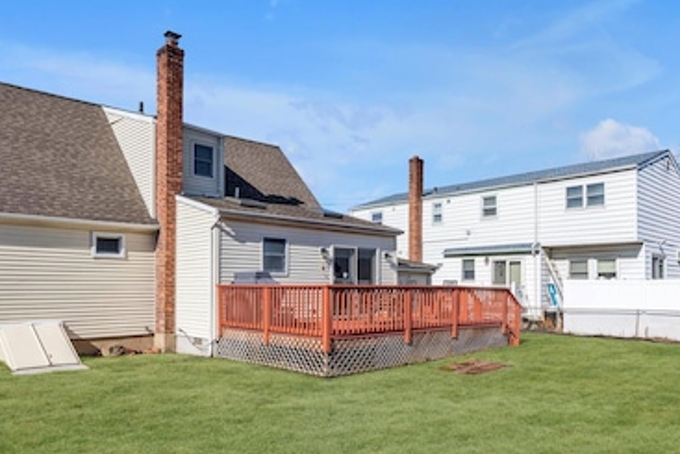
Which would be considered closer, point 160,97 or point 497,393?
point 497,393

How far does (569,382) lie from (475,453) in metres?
4.46

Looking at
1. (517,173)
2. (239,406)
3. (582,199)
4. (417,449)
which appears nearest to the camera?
(417,449)

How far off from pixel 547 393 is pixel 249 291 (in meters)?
6.24

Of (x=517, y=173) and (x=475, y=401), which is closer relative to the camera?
(x=475, y=401)

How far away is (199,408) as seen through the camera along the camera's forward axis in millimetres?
7446

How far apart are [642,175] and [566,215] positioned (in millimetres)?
2867

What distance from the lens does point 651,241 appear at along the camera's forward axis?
61.2ft

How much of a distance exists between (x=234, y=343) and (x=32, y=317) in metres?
4.47

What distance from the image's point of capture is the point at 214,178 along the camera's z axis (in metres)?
15.4

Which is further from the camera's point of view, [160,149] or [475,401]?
[160,149]

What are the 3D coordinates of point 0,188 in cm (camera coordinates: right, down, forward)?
(-736, -82, 1248)

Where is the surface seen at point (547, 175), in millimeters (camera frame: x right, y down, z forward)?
(8076, -1989, 20771)

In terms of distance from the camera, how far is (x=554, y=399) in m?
7.80

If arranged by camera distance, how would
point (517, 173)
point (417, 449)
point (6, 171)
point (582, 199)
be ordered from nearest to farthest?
point (417, 449)
point (6, 171)
point (582, 199)
point (517, 173)

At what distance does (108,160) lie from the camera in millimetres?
15098

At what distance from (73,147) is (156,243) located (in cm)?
361

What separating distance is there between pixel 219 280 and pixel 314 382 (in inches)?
166

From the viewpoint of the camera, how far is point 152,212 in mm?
13989

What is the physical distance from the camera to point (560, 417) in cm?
675

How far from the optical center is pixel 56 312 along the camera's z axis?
1250 cm

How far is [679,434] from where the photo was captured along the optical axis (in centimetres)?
592

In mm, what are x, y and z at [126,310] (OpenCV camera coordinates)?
(-5097, 2036, 13400)
